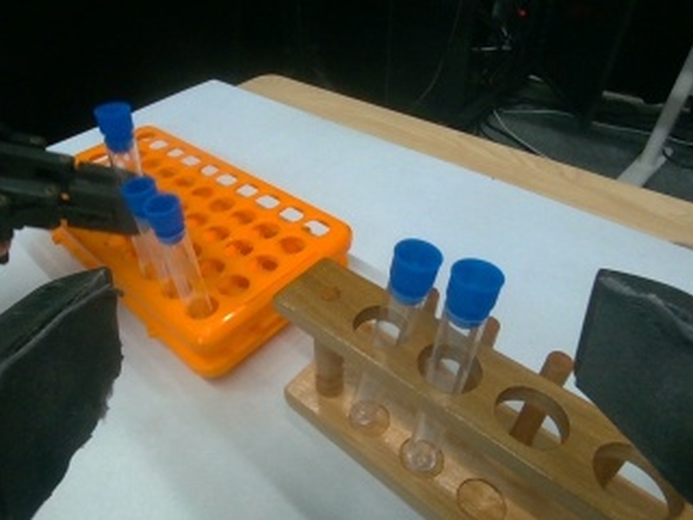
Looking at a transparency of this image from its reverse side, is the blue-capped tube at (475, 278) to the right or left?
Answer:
left
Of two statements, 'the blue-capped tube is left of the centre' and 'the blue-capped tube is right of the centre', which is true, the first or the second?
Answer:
the second
